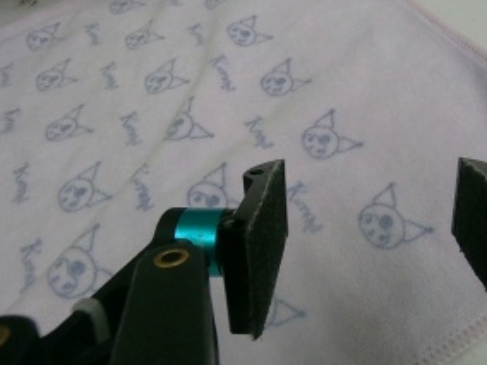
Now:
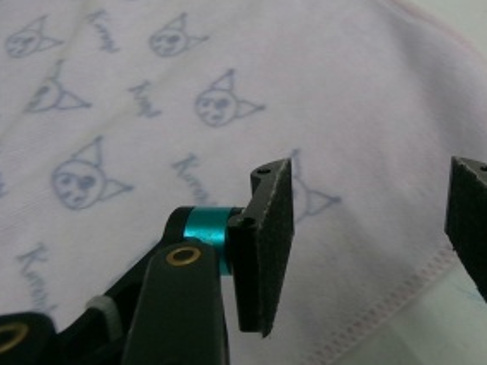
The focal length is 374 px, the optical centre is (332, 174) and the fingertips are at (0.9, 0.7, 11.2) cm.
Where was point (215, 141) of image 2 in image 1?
[320, 171]
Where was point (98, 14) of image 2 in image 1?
[219, 58]
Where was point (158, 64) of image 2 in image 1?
[268, 102]
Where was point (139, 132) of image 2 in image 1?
[255, 161]
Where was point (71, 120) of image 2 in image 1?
[199, 148]
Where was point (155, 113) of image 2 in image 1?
[268, 145]
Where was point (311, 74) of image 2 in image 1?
[403, 116]
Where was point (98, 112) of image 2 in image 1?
[220, 141]
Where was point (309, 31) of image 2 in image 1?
[400, 78]
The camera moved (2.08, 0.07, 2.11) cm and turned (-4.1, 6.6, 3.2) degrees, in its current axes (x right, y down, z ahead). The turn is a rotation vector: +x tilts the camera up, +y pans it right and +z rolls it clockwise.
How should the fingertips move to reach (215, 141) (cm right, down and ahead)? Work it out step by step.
Match in image 1: (320, 171)
Lens distortion: small
Corrected for the turn = (320, 171) rotated by (4.1, -6.6, -3.2) degrees = (276, 146)
Parallax in x = 276 - 215 = 61 px
Pixels from centre = 276 - 332 = -56 px
Depth = (focal length * move right - pixels from centre * move ahead) / parallax = (374 * 2.08 - (-56) * 2.11) / 61 = (777.92 - (-118.16)) / 61 = 896.08 / 61 = 14.7 cm
Right of the camera = (x - centre x) * depth / focal length = (215 - 332) * 14.7 / 374 = -4.6 cm
Down from the camera = (y - centre y) * depth / focal length = (141 - 174) * 14.7 / 374 = -1.3 cm
From the fingertips = (right, down, depth) - fingertips = (-4.6, -1.3, 14.7) - (0.9, 0.7, 11.2) = (-5.5, -2.0, 3.5) cm
Between the fingers? no
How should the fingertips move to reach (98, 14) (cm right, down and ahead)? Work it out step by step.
Match in image 1: (219, 58)
Lens distortion: small
Corrected for the turn = (219, 58) rotated by (4.1, -6.6, -3.2) degrees = (159, 30)
Parallax in x = 159 - 98 = 61 px
Pixels from centre = 159 - 332 = -173 px
Depth = (focal length * move right - pixels from centre * move ahead) / parallax = (374 * 2.08 - (-173) * 2.11) / 61 = (777.92 - (-365.03)) / 61 = 1142.95 / 61 = 18.7 cm
Right of the camera = (x - centre x) * depth / focal length = (98 - 332) * 18.7 / 374 = -11.7 cm
Down from the camera = (y - centre y) * depth / focal length = (14 - 174) * 18.7 / 374 = -8.0 cm
From the fingertips = (right, down, depth) - fingertips = (-11.7, -8.0, 18.7) - (0.9, 0.7, 11.2) = (-12.6, -8.7, 7.5) cm
Between the fingers? no
